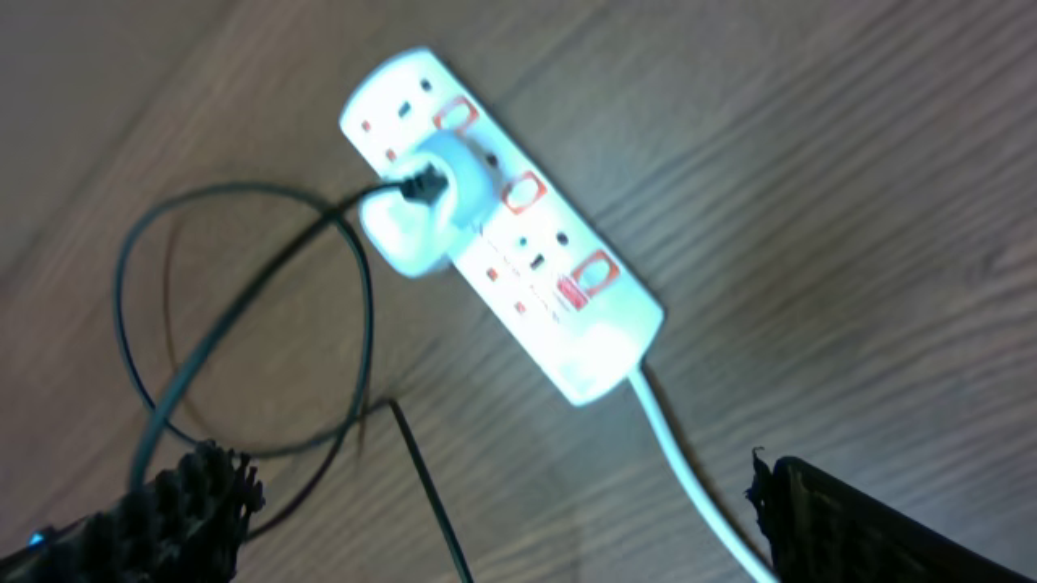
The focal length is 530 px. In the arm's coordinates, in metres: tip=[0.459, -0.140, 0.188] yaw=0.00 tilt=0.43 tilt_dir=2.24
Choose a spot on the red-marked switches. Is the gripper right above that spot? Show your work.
Red-marked switches: pixel (587, 279)
Going straight down, the gripper lands at: (610, 329)
Error right in the picture ≈ -0.012 m
Error up in the picture ≈ 0.024 m
Picture right, in the arm's axes = (cos(yaw), sin(yaw)) = (cos(0.00), sin(0.00)) = (1.000, 0.000)
Picture up, in the arm's axes = (-sin(yaw), cos(yaw)) = (0.000, 1.000)
Move = error right * picture right + error up * picture up = -0.012 * (1.000, 0.000) + 0.024 * (0.000, 1.000) = (-0.012, 0.024) m
New position = tip + move = (0.459, -0.140) + (-0.012, 0.024) = (0.447, -0.116) m
Distance to move = sqrt((-0.012)^2 + 0.024^2) = 0.027 m
Lined up (within 0.02 m)? 0.027 >= 0.02, so no
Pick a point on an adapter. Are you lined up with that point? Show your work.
Adapter: pixel (425, 204)
Going straight down, the gripper lands at: (610, 329)
Error right in the picture ≈ -0.082 m
Error up in the picture ≈ 0.059 m
Picture right, in the arm's axes = (cos(yaw), sin(yaw)) = (cos(0.00), sin(0.00)) = (1.000, 0.000)
Picture up, in the arm's axes = (-sin(yaw), cos(yaw)) = (0.000, 1.000)
Move = error right * picture right + error up * picture up = -0.082 * (1.000, 0.000) + 0.059 * (0.000, 1.000) = (-0.082, 0.059) m
New position = tip + move = (0.459, -0.140) + (-0.082, 0.059) = (0.377, -0.081) m
Distance to move = sqrt((-0.082)^2 + 0.059^2) = 0.101 m
Lined up (within 0.02 m)? 0.101 >= 0.02, so no
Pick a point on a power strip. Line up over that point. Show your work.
Power strip: pixel (535, 258)
Going straight down, the gripper lands at: (610, 329)
Error right in the picture ≈ -0.038 m
Error up in the picture ≈ 0.034 m
Picture right, in the arm's axes = (cos(yaw), sin(yaw)) = (cos(0.00), sin(0.00)) = (1.000, 0.000)
Picture up, in the arm's axes = (-sin(yaw), cos(yaw)) = (0.000, 1.000)
Move = error right * picture right + error up * picture up = -0.038 * (1.000, 0.000) + 0.034 * (0.000, 1.000) = (-0.038, 0.034) m
New position = tip + move = (0.459, -0.140) + (-0.038, 0.034) = (0.421, -0.106) m
Distance to move = sqrt((-0.038)^2 + 0.034^2) = 0.051 m
Lined up already (within 0.02 m)? 0.051 >= 0.02, so no
